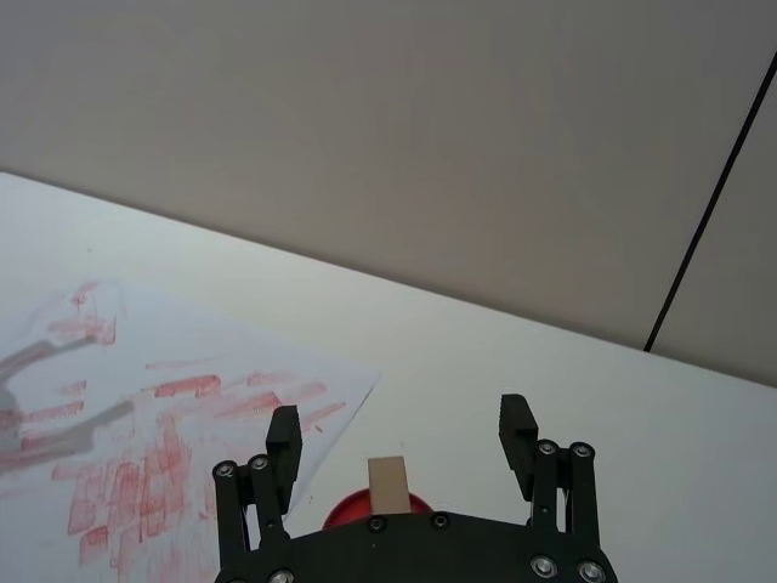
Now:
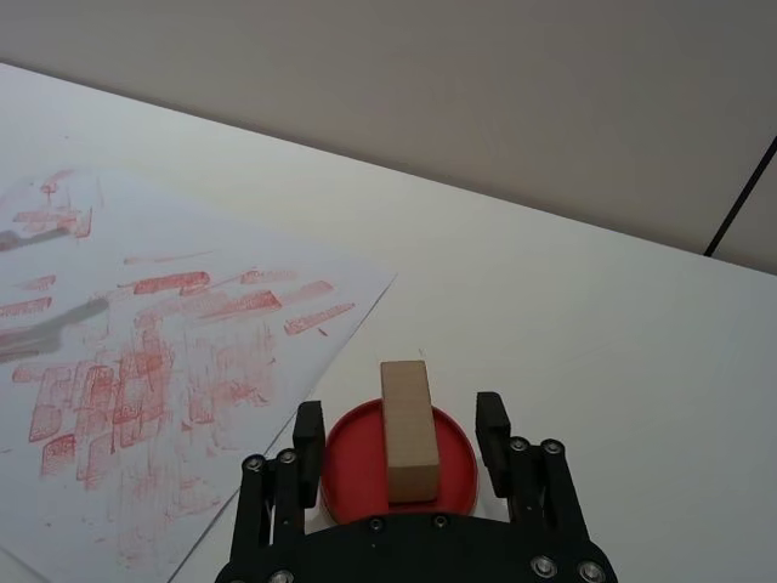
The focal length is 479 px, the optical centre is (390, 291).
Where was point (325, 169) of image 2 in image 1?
[319, 278]
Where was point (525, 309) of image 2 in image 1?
[490, 404]
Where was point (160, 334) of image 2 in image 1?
[179, 433]
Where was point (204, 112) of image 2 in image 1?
[211, 224]
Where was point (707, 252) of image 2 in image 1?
[646, 347]
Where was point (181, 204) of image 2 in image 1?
[194, 313]
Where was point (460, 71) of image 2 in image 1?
[432, 198]
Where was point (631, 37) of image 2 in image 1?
[567, 177]
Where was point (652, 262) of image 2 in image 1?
[598, 359]
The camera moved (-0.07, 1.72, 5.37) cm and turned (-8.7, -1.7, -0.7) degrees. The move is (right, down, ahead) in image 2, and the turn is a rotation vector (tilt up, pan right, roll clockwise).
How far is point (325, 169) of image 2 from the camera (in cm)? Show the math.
In image 1: (319, 278)
Lens distortion: small
Without the rotation = (319, 278) rotated by (8.7, 1.7, 0.7) degrees = (333, 204)
Shift in y = 204 − 169 = 35 px
Pixels from centre = 204 − 291 = -87 px
Depth = (focal length × move down − pixels from centre × move ahead) ÷ shift = (479 × 1.72 − (-87) × 5.37) ÷ 35 = (823.88 − (-467.19)) ÷ 35 = 1291.07 ÷ 35 = 36.9 cm
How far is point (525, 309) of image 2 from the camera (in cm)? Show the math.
In image 1: (490, 404)
Lens distortion: small
Without the rotation = (490, 404) rotated by (8.7, 1.7, 0.7) degrees = (501, 331)
Shift in x = 501 − 525 = -24 px
Pixels from centre = 501 − 390 = 111 px
Depth = (focal length × move right − pixels from centre × move ahead) ÷ shift = (479 × (-0.07) − 111 × 5.37) ÷ (-24) = (-33.53 − 596.07) ÷ (-24) = -629.6 ÷ (-24) = 26.2 cm
